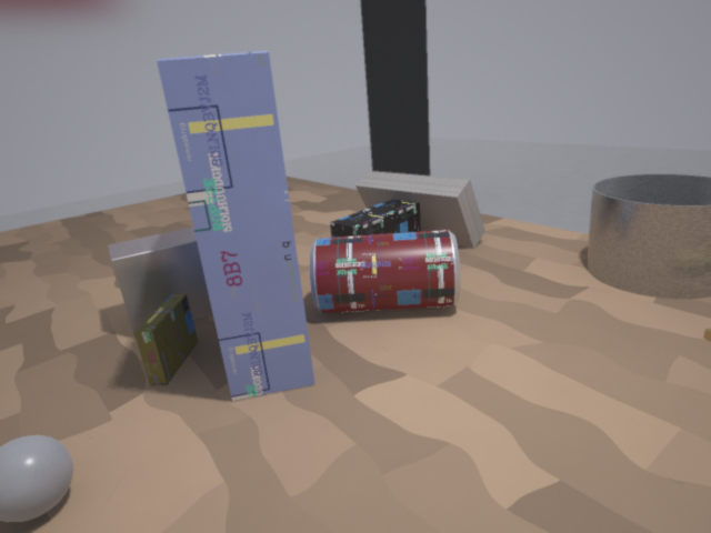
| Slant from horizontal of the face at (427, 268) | 65 degrees |
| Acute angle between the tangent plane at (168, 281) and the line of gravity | 0 degrees |
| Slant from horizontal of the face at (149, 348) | 90 degrees |
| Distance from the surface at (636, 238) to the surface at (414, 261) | 7.3 inches |
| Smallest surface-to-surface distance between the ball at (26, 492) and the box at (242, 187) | 3.6 inches |
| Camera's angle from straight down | 68 degrees |
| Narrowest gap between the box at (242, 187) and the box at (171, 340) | 1.2 inches |
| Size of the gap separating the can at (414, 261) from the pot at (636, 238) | 5.2 inches |
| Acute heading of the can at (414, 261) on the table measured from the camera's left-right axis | 2 degrees |
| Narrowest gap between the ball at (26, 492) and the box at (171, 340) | 3.2 inches |
